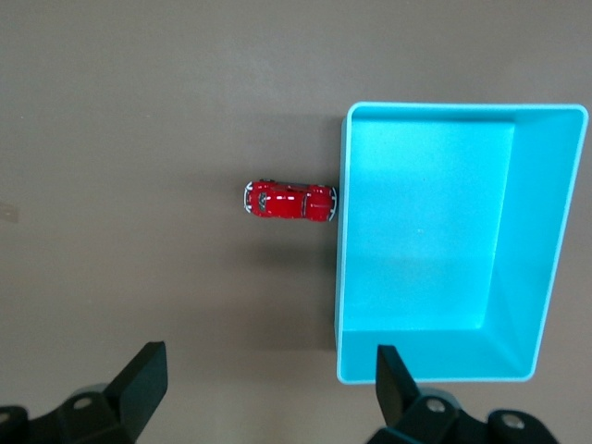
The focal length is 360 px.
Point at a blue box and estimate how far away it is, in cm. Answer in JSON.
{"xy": [457, 191], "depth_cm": 47.1}
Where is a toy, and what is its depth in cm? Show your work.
Location: (268, 198)
Edges: (288, 218), (291, 183)
Apparent span = √((291 - 288)² + (218 - 183)²) = 35 px
Physical span ≈ 4.4 cm
Distance from the camera = focal length · physical span / apparent span = 360 · 4.4 / 35 = 45.3 cm
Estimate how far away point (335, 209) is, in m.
0.464
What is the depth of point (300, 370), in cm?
53.6
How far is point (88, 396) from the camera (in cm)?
11.1
